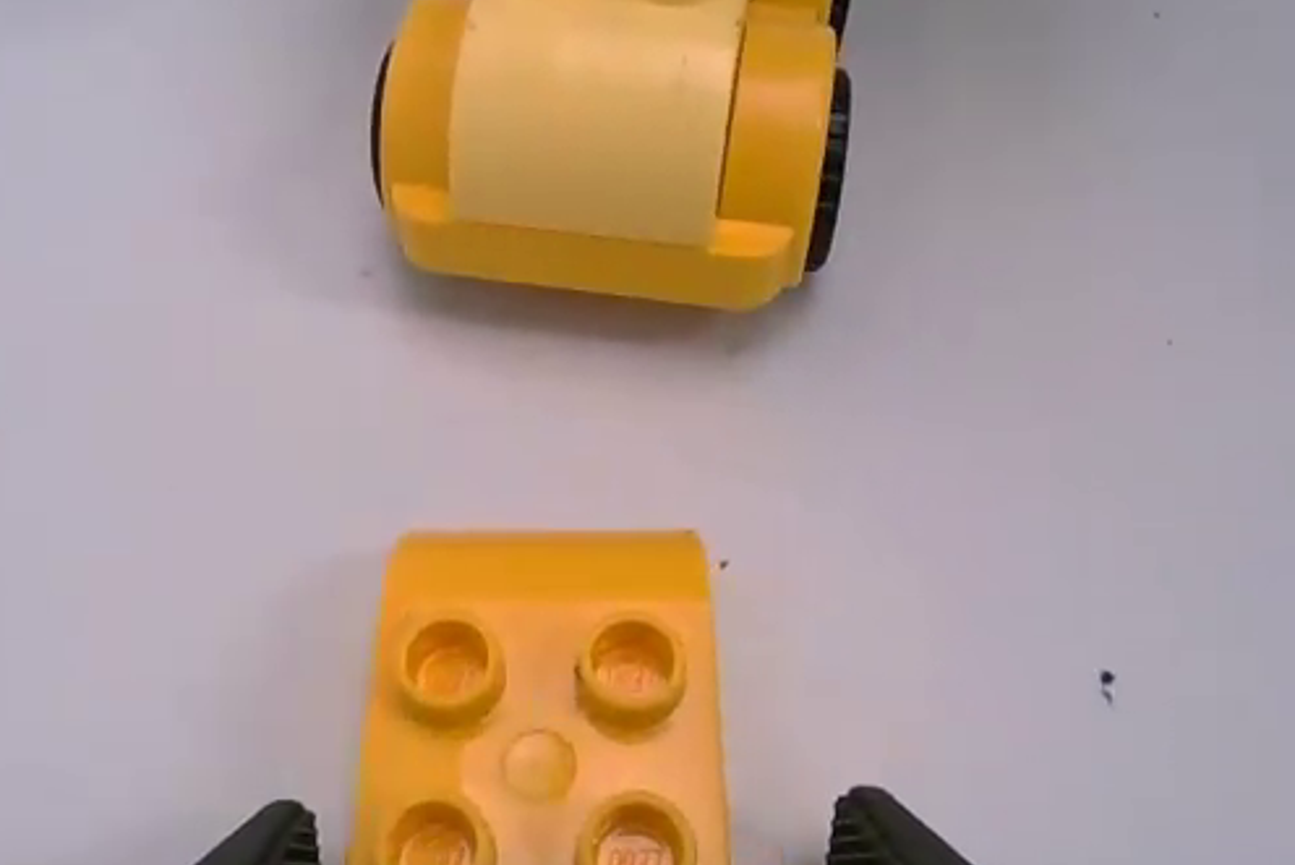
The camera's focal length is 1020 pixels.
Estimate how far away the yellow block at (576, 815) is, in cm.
8.6
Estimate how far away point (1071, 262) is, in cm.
15.0
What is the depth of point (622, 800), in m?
0.085
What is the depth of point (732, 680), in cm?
11.5
